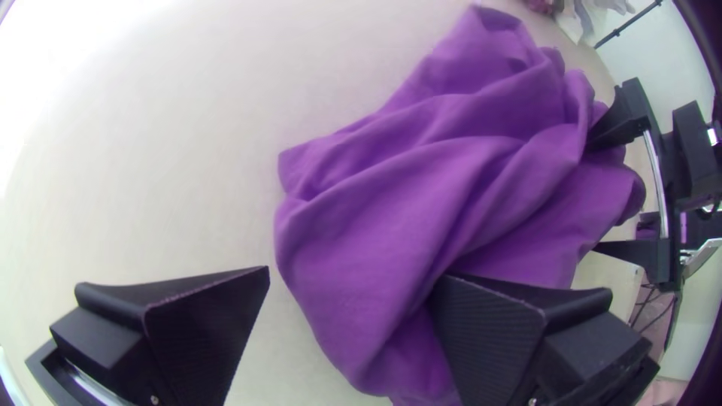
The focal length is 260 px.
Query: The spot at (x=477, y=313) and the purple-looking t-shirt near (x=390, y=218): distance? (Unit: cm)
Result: 4 centimeters
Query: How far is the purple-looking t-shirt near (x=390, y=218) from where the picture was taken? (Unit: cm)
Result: 9 centimeters
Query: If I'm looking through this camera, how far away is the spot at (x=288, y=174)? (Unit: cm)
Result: 12 centimeters
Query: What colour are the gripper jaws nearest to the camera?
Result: The gripper jaws nearest to the camera are black.
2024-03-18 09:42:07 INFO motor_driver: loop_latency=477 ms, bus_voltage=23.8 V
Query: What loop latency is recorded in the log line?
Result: The recorded loop latency is 477 ms.
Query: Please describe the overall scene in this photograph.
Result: A crumpled piece of purple fabric rests on a pale, smooth surface, with the dark, ridged jaws of a gripper in the foreground. A second black mechanical gripper is at the right edge, close to the fabric. Some cables and a light-coloured background are visible beyond it.
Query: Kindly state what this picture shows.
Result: The picture shows two black robotic grippers around a bunched-up purple cloth on a pale surface.
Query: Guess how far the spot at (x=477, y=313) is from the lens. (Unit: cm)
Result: 6 centimeters
